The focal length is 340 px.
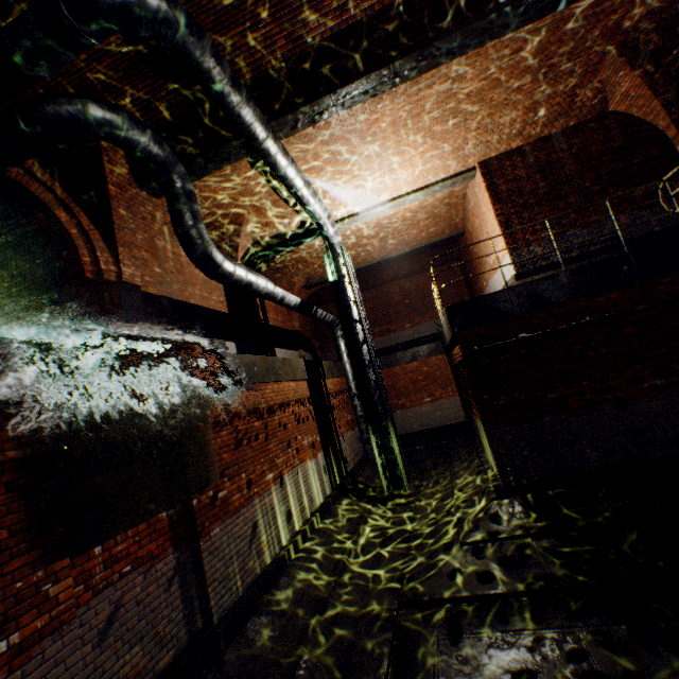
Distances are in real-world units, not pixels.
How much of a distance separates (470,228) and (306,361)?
884 cm

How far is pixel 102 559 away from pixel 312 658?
10.5 ft

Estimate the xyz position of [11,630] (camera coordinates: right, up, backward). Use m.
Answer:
(-2.89, -2.56, -2.99)

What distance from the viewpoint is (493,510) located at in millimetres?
7227

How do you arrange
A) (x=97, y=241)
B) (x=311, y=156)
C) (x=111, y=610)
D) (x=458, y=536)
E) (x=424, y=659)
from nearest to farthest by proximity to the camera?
(x=111, y=610) < (x=424, y=659) < (x=458, y=536) < (x=97, y=241) < (x=311, y=156)

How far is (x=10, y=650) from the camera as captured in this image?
116 inches

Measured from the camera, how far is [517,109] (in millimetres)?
9125

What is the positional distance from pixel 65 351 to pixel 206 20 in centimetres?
752

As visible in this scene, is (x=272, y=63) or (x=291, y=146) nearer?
(x=272, y=63)

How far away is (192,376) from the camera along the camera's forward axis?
596 cm

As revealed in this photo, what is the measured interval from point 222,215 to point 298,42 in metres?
5.62

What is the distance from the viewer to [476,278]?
624 inches

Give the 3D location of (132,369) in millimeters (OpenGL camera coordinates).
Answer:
(-3506, -511, -5738)

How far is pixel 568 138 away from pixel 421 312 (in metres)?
11.5

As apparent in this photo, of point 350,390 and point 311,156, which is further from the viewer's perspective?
point 350,390

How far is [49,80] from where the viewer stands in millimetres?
5668

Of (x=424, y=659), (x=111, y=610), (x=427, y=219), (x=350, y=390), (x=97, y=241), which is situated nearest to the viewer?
(x=111, y=610)

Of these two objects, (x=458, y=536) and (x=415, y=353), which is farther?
(x=415, y=353)

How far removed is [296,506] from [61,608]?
17.7 feet

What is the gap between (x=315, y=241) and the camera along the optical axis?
529 inches

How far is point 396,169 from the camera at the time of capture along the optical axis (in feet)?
33.7

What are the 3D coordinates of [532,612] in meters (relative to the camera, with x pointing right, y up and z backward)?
(2.83, -4.01, -4.99)

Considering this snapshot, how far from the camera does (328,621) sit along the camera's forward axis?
18.2ft
